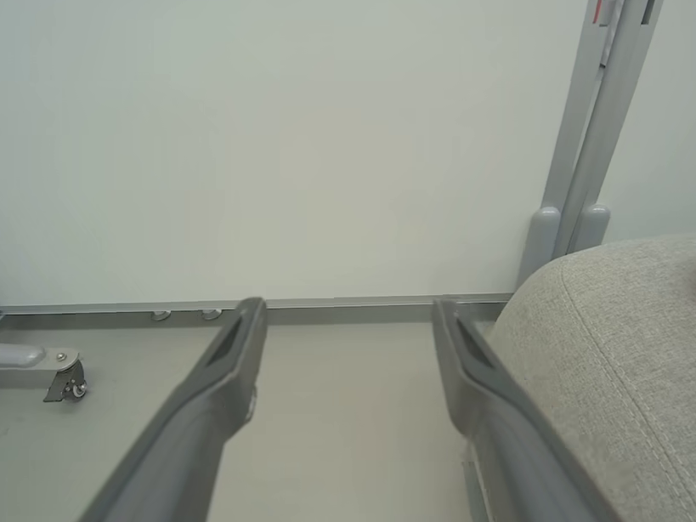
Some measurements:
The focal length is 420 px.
Q1. the camera and the seat at (640, 415) more than 100mm apart?
A1. yes

Q2. Can you tell how far the spot at pixel (461, 373) is from the camera? Tell me briefly.
A2. 85mm or so.

Q3. Compute the depth of the spot at pixel (65, 378) in camera coordinates. Tell me briefly.
A3. Looks like 618mm.

